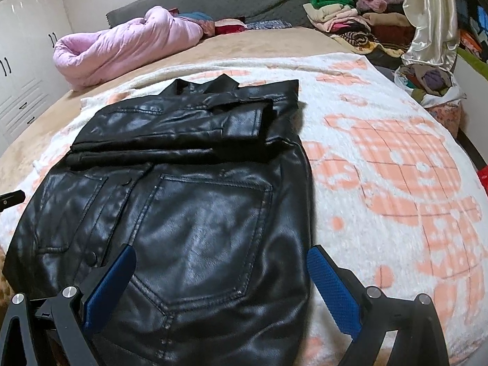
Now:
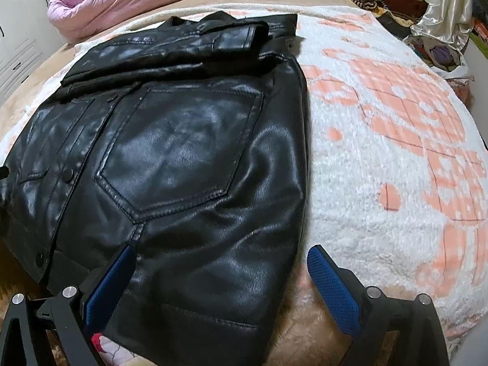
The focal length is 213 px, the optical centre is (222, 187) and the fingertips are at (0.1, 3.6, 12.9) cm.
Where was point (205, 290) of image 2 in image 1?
out of view
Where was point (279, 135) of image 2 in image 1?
[288, 237]
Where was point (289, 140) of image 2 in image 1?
[297, 242]
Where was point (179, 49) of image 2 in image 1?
[189, 132]
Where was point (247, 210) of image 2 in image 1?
[262, 307]
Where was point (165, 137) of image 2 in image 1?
[184, 234]
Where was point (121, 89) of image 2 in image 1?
[134, 170]
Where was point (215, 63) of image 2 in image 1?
[224, 149]
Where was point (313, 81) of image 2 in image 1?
[317, 163]
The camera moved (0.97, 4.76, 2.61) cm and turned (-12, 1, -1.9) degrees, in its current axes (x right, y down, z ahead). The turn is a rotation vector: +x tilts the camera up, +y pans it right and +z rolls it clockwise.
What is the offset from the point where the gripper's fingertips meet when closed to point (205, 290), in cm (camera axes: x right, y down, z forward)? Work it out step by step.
Match in image 1: out of view, so can't triangulate
Depth ≈ 11.4 cm
Right of the camera ≈ -1.0 cm
Down from the camera ≈ 6.0 cm
Offset = (right, down, depth) - fingertips = (-1.0, 6.0, 11.4) - (0.1, 3.6, 12.9) = (-1.1, 2.4, -1.5) cm
If I closed now, would that point be between the fingertips? no
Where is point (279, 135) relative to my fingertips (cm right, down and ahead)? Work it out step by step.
Match in image 1: (288, 237)
Lens distortion: too large to triangulate
Depth ≈ 15.6 cm
Right of the camera ≈ 4.4 cm
Down from the camera ≈ -4.0 cm
Offset = (right, down, depth) - fingertips = (4.4, -4.0, 15.6) - (0.1, 3.6, 12.9) = (4.3, -7.6, 2.7) cm
If I closed now, would that point be between the fingertips? no
